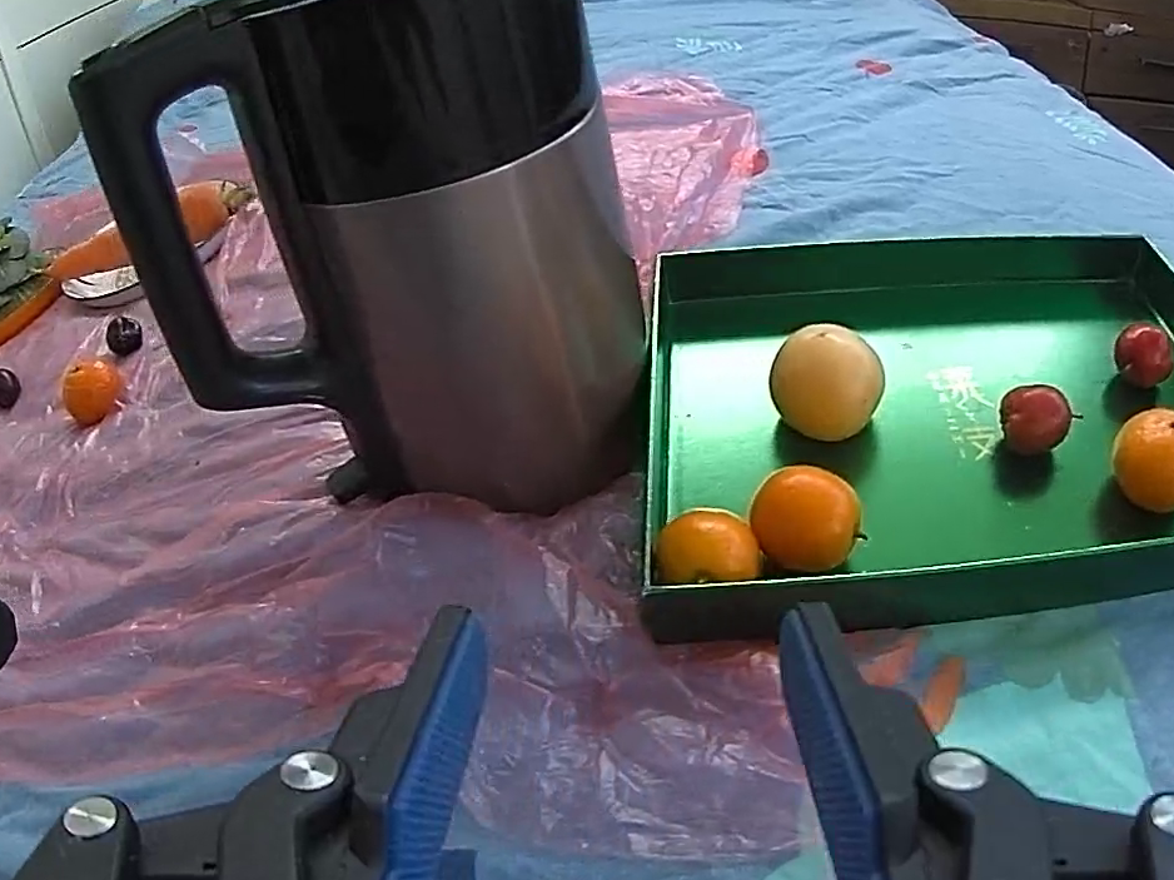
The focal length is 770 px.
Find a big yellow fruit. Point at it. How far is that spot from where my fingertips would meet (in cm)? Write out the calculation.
Where the fingertips would meet: at (636, 635), depth ≈ 12.9 cm
Big yellow fruit: at (825, 382), depth ≈ 31.6 cm
Forward = object depth - fingertip depth = 31.6 - 12.9 = 18.7 cm
Right of the fingertips ≈ 8.1 cm
Down from the fingertips ≈ -5.4 cm
Straight-line distance = √(forward² + right² + down²) = √(18.7² + 8.1² + (-5.4)²) = 21.1 cm
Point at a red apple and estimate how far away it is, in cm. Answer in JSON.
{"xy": [1144, 354], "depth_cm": 31.5}
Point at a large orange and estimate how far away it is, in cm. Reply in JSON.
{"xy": [1158, 450], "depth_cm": 26.2}
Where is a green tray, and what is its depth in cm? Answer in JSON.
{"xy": [970, 530], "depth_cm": 28.7}
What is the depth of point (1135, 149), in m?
0.556
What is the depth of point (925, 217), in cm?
46.5
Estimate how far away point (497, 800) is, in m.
0.226
